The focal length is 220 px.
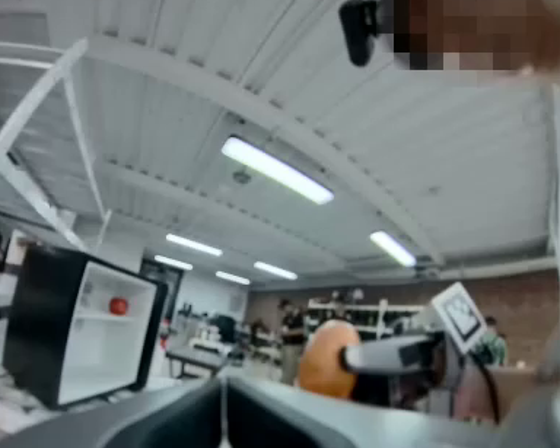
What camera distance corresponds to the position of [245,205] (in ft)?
11.415

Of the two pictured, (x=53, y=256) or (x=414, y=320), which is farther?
(x=53, y=256)

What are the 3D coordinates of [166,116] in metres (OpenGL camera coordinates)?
(-1.060, 1.139, -1.973)

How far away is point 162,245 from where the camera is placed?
435.3 cm

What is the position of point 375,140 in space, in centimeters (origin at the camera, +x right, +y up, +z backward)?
(90.4, 78.5, -208.7)

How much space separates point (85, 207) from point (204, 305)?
3.519 metres

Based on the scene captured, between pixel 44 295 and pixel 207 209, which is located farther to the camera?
pixel 207 209

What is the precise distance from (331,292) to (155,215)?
4.485 meters

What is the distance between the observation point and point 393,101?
1.682m

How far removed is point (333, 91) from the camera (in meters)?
1.698

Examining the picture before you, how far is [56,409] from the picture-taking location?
246 millimetres

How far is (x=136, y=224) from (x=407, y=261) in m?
5.315

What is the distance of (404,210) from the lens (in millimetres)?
2980

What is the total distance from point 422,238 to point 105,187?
5.281 m

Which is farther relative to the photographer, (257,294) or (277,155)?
(257,294)

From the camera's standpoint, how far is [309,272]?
5.577 metres

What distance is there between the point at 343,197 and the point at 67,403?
316.4cm

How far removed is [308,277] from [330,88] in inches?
187.27

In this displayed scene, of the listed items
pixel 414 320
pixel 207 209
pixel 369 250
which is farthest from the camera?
pixel 369 250

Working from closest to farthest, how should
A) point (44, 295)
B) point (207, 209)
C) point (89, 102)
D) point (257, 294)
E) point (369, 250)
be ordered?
point (44, 295), point (89, 102), point (207, 209), point (369, 250), point (257, 294)

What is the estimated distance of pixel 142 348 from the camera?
658 millimetres

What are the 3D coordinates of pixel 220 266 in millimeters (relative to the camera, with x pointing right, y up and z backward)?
(-1326, -951, -4817)

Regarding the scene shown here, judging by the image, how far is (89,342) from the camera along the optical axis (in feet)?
1.875
